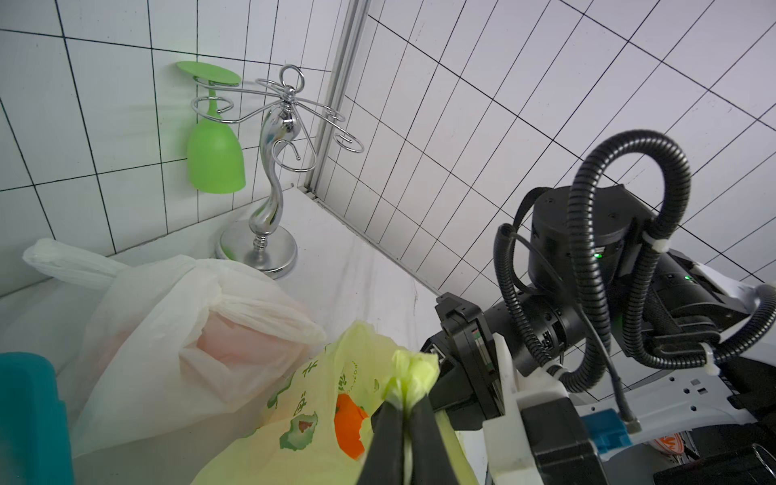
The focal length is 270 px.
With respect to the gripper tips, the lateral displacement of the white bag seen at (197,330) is 9.9 inches to the left.
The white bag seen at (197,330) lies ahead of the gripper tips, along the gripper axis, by 7.5 inches.
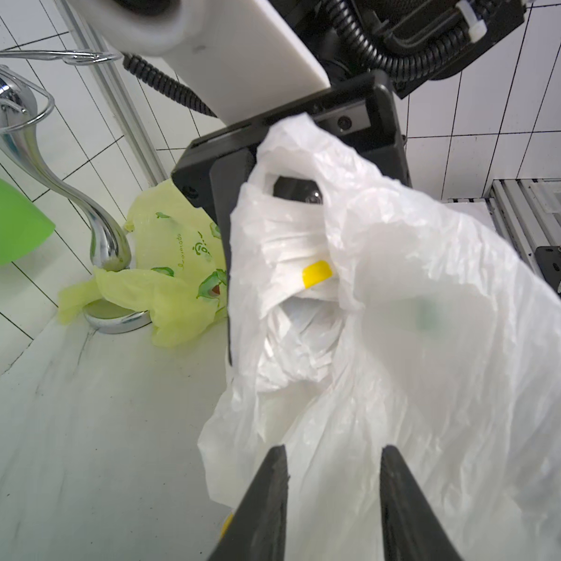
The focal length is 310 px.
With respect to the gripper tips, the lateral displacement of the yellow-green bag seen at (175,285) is 7.2 inches to the left.
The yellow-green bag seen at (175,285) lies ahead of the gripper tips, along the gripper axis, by 10.9 inches.
